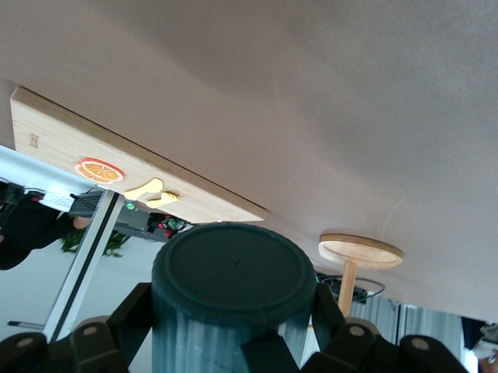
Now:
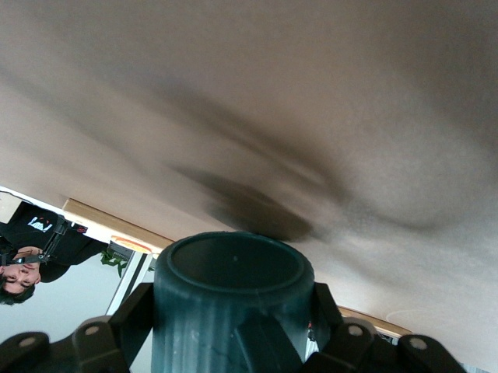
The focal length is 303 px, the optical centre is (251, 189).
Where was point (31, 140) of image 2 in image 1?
out of view
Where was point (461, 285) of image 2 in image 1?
out of view
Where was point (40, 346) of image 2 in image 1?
on the gripper
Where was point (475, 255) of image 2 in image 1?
out of view
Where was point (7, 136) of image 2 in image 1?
out of view
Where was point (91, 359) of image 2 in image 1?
on the gripper
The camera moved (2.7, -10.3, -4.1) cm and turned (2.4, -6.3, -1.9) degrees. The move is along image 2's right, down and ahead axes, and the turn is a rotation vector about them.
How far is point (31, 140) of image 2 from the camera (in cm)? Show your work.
In image 1: out of view, so can't triangulate
Estimated depth ≈ 18.2 cm
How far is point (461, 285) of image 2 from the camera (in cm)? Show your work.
In image 1: out of view, so can't triangulate
Estimated depth ≈ 14.9 cm
